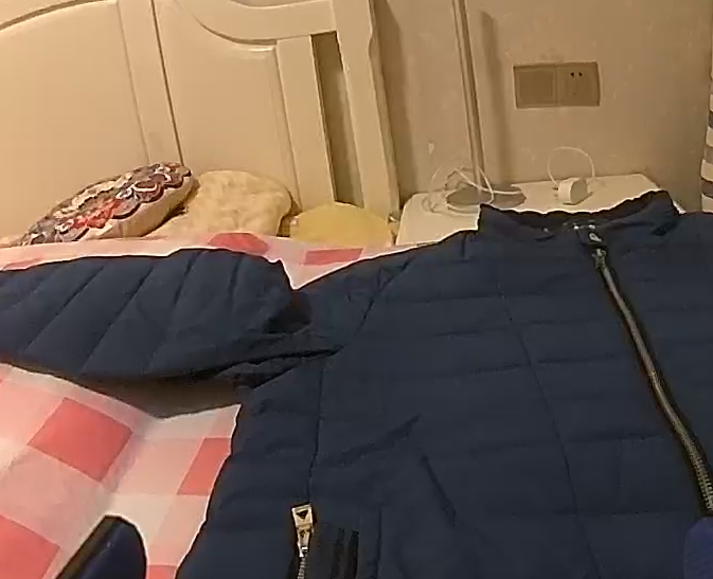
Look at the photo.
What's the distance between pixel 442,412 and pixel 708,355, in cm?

18.3 cm

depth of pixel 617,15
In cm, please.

123.5 cm

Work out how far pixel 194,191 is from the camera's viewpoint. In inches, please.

51.6 in

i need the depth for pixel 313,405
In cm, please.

41.1 cm

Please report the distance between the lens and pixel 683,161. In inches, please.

52.6 in

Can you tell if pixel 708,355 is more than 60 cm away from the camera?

no

